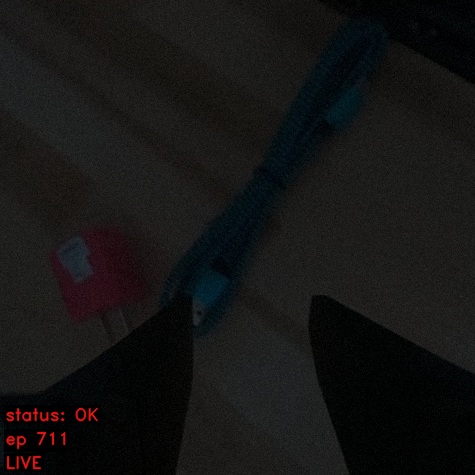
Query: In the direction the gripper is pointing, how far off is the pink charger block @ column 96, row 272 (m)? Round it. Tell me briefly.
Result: The pink charger block @ column 96, row 272: 0.09 m.
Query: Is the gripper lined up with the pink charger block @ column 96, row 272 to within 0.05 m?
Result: No.
